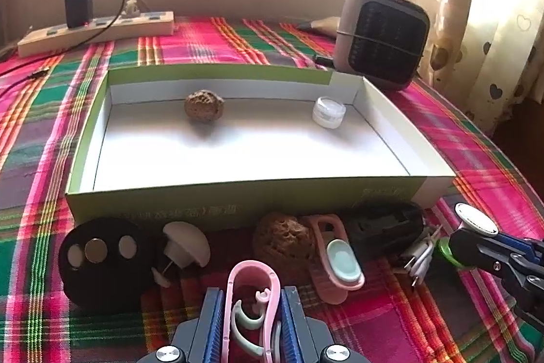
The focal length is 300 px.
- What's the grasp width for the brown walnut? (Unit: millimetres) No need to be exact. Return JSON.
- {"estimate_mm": 30}
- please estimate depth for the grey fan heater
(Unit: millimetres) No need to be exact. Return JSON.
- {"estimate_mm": 286}
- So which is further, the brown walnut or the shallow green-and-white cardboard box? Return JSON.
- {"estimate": "brown walnut"}
